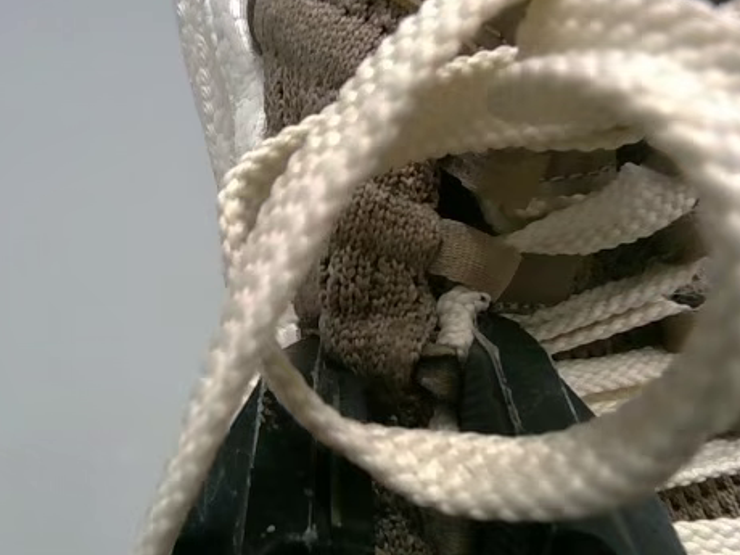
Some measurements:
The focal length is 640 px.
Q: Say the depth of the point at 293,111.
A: 9.0 centimetres or so.
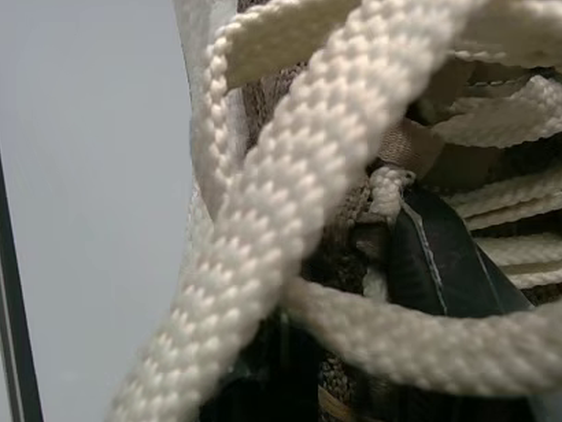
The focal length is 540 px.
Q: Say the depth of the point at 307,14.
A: 6.7 centimetres or so.
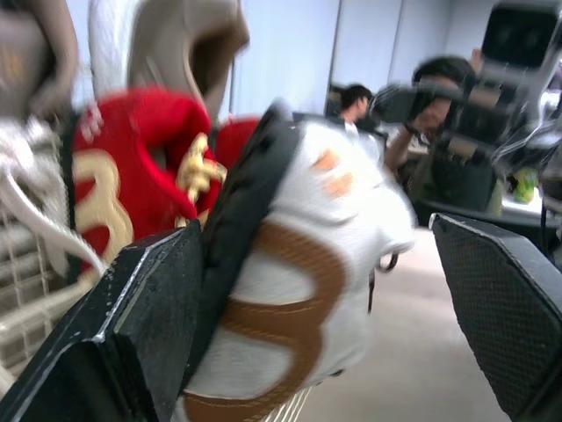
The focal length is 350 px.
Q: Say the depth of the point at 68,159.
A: 16.6 centimetres or so.
